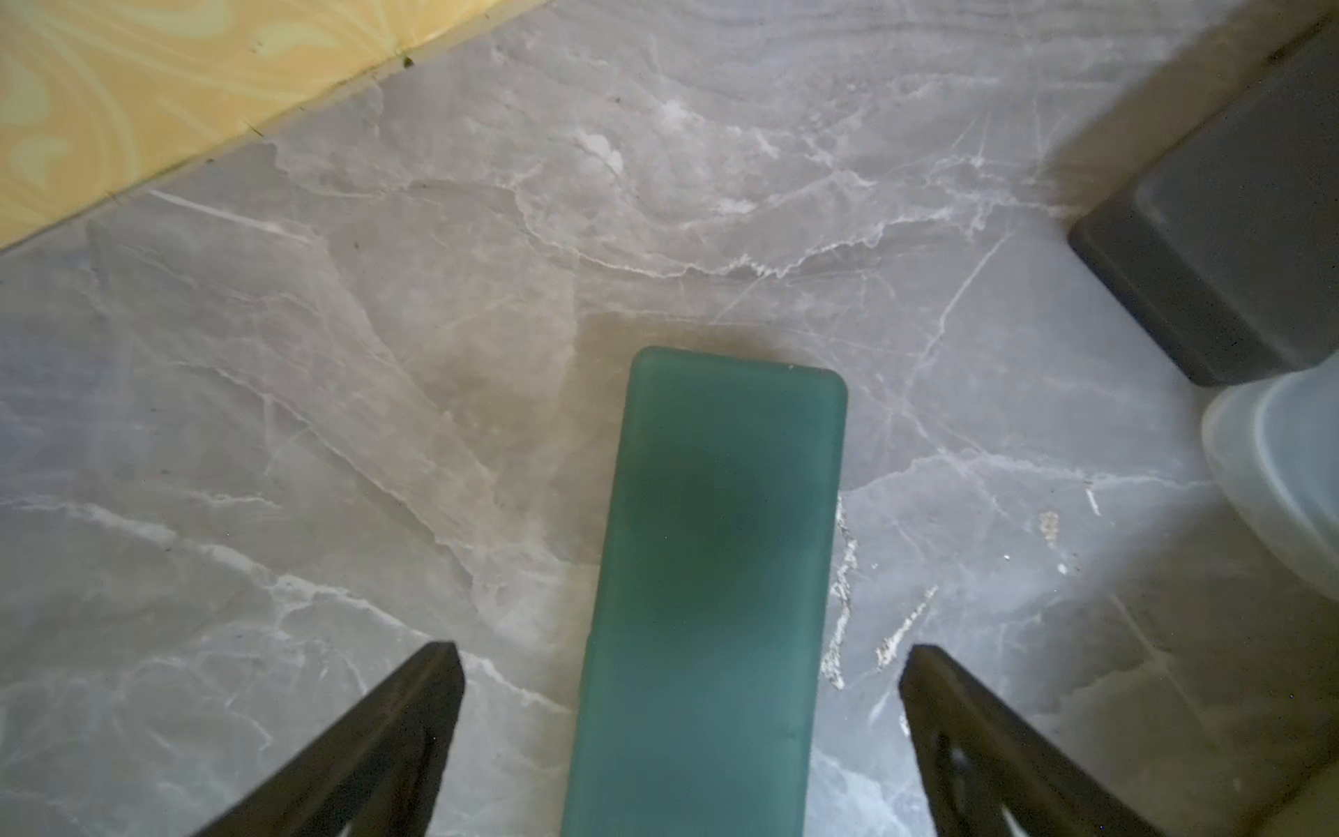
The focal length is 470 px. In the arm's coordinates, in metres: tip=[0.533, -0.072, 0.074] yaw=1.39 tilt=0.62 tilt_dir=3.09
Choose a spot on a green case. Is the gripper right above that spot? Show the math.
Green case: pixel (717, 579)
Going straight down, the gripper lands at: (686, 609)
Offset right in the image: about 0.010 m
Offset up in the image: about 0.008 m
Image right, in the arm's axes = (cos(yaw), sin(yaw)) = (cos(1.39), sin(1.39)) = (0.180, 0.984)
Image up, in the arm's axes = (-sin(yaw), cos(yaw)) = (-0.984, 0.180)
Move = offset right * image right + offset up * image up = 0.010 * (0.180, 0.984) + 0.008 * (-0.984, 0.180) = (-0.006, 0.011) m
New position = tip + move = (0.533, -0.072) + (-0.006, 0.011) = (0.527, -0.061) m
Distance to move = sqrt((-0.006)^2 + 0.011^2) = 0.013 m
Lined up (within 0.02 m)? 0.013 < 0.02, so yes
